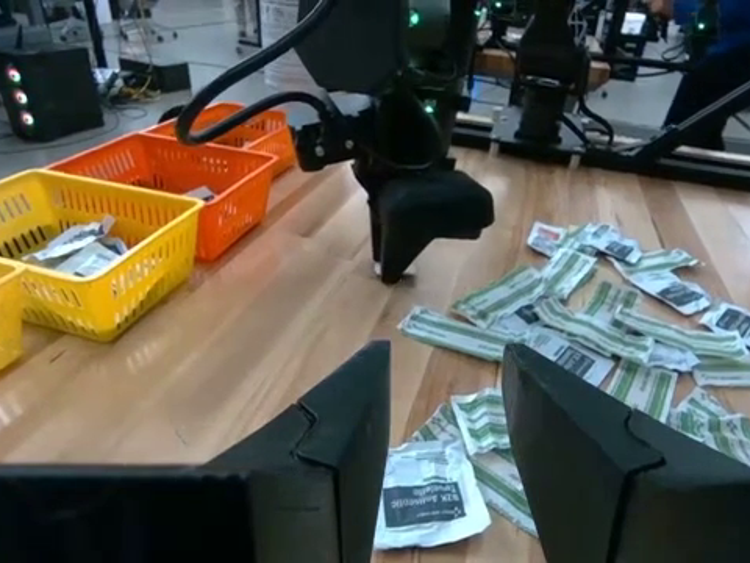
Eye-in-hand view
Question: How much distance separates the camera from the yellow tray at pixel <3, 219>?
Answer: The depth is 365 mm.

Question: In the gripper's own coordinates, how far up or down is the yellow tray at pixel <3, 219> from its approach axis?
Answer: Move 24 mm down.

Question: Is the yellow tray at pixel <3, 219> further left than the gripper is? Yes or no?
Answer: Yes.

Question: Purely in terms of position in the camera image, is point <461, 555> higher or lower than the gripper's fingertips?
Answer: In the camera image, point <461, 555> appears lower than the gripper's fingertips.

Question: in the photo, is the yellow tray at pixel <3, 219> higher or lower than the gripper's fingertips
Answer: In the photo, the yellow tray at pixel <3, 219> appears higher than the gripper's fingertips.

